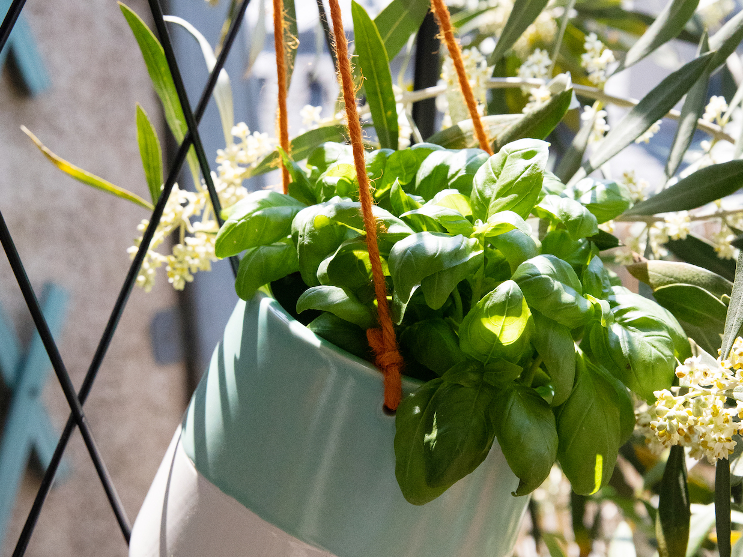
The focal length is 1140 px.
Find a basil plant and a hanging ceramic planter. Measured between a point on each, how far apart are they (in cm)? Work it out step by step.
Basil plant: pixel (470, 305), depth: about 47.1 cm
Hanging ceramic planter: pixel (312, 534), depth: about 45.5 cm
Difference in the image plane: about 11.1 cm
Depth difference = 47.1 - 45.5 = 1.6 cm
Total distance = sqrt(difference in the image plane^2 + depth difference^2) = sqrt(11.1^2 + 1.6^2) = 11.2 cm
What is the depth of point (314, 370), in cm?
45.1
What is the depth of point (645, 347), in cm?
44.6
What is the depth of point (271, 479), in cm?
45.7
